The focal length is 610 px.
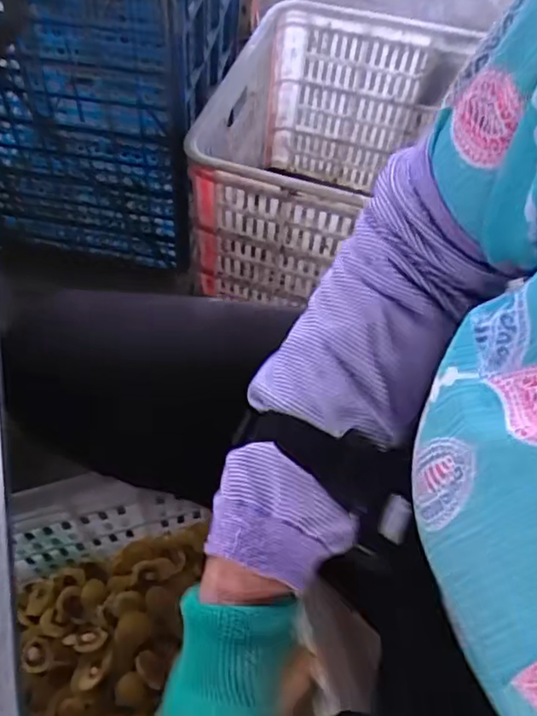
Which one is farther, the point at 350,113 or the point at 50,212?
the point at 350,113

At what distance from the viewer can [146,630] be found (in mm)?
571

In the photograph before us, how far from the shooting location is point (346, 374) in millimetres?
315

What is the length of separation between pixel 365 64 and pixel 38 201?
474 millimetres

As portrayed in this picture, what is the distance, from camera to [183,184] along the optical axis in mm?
770

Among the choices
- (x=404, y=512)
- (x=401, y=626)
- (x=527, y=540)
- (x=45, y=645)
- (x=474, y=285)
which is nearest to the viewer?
(x=527, y=540)

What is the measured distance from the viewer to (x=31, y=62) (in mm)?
629

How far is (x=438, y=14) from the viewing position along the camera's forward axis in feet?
4.022

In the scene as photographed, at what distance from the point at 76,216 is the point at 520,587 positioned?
0.748 meters

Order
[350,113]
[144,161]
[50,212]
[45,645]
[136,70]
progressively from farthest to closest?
[350,113], [50,212], [144,161], [136,70], [45,645]

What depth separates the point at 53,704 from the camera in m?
0.550

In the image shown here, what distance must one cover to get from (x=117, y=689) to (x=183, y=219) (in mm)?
563

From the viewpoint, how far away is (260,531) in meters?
0.294

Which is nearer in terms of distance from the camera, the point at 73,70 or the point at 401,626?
the point at 401,626

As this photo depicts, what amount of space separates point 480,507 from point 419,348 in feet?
0.331

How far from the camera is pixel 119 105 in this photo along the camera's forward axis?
0.665m

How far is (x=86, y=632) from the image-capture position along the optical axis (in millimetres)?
567

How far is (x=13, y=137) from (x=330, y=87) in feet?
1.459

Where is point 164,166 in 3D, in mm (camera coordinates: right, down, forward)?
(-132, -235, 740)

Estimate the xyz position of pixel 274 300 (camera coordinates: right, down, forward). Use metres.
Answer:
(0.001, -0.077, 0.827)

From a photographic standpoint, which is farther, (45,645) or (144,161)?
(144,161)

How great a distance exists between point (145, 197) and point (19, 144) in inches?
6.74

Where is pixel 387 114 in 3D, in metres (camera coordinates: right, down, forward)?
(0.157, -0.339, 0.890)
